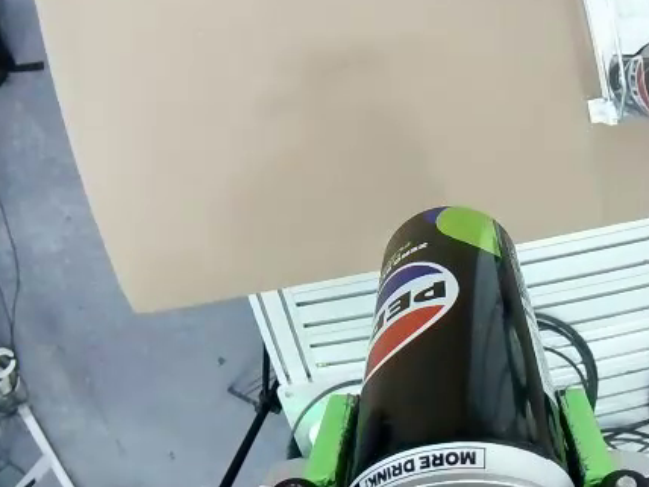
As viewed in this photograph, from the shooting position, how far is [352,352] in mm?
689

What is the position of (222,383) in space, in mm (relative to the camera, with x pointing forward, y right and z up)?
(1719, -335, -447)

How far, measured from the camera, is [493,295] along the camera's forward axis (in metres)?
0.144

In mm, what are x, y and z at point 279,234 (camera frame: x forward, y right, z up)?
(497, -41, 8)

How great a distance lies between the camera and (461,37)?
1.331 ft

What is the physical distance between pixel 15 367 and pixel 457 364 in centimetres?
227.3

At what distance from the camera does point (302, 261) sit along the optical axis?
1.646ft

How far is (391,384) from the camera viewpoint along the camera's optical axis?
0.123m

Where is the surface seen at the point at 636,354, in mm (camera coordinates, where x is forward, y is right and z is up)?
(608, 393, -141)

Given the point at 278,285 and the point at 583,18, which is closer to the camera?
the point at 583,18

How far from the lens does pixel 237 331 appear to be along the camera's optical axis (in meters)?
1.634

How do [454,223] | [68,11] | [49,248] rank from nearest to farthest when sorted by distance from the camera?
[454,223], [68,11], [49,248]

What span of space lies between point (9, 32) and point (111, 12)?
134.5cm

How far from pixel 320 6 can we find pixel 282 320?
40.5 centimetres

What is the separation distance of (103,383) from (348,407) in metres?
1.947

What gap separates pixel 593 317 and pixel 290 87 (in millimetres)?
445

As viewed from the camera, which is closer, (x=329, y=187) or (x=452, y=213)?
(x=452, y=213)

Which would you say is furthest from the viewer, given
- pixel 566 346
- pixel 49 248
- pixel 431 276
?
pixel 49 248

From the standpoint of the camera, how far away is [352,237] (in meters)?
0.483

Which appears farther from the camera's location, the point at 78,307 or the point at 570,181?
the point at 78,307

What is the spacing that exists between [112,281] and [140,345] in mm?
234

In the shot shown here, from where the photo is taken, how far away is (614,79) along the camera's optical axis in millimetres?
370

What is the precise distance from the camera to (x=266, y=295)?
27.14 inches
